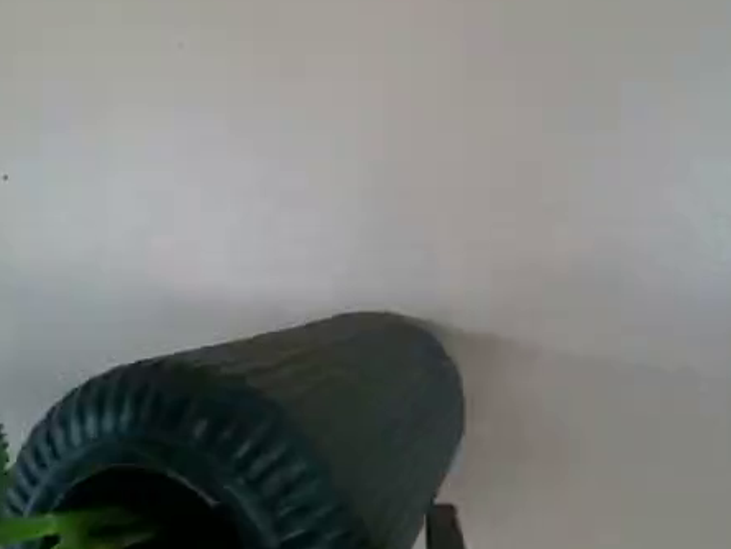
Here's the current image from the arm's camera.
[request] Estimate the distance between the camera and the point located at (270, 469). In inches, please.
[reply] ~4.9 inches
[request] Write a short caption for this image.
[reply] A dark cylindrical object with a ridged rim against a pale, plain background.
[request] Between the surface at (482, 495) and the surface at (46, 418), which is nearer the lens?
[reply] The surface at (46, 418)
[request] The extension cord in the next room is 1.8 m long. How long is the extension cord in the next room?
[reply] 1.8 m
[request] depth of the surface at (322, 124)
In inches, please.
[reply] ~13.0 inches
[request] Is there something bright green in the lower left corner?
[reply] Yes, there is.
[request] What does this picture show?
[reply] A dark, rounded object with a ridged rim and an opening lies in front of a plain pale surface, with bits of bright green at the lower left.
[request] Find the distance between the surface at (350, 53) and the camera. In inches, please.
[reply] ~12.9 inches
